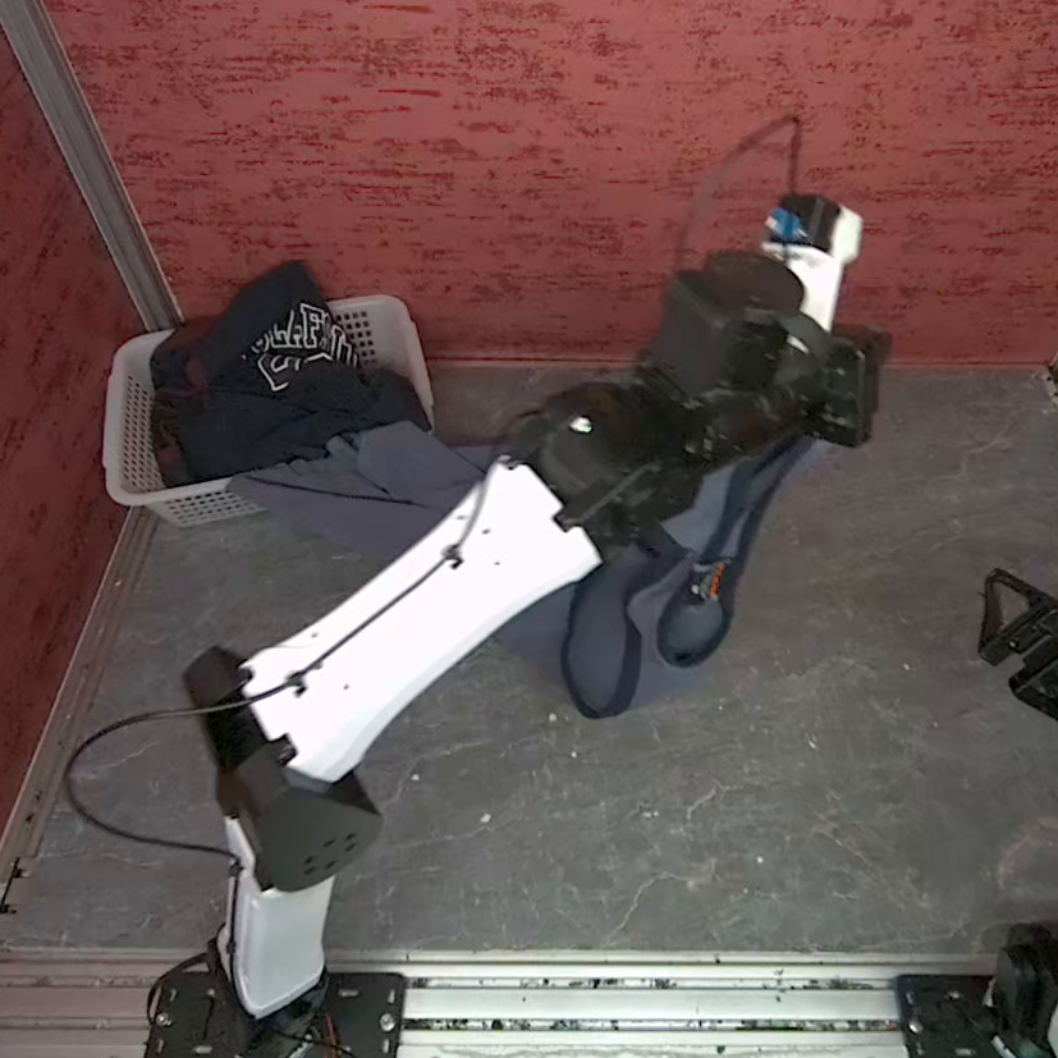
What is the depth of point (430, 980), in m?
0.79
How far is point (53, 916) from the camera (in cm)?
80.7
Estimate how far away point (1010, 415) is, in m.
1.20
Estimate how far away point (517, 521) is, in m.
0.47
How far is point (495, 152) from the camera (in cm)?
102.3
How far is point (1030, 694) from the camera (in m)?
0.65
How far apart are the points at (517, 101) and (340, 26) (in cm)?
18.6
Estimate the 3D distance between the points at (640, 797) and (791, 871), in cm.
14.9
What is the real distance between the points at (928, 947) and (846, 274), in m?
0.60
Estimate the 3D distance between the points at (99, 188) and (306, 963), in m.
0.84
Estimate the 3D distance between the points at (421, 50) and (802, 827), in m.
0.84
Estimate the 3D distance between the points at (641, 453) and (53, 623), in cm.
80.1
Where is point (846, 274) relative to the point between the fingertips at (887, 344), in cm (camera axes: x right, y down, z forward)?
-5.2, -3.3, -8.3
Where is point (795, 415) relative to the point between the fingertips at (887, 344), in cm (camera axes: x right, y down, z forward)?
-8.5, 5.3, -9.4
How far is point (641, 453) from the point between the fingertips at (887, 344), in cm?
26.1
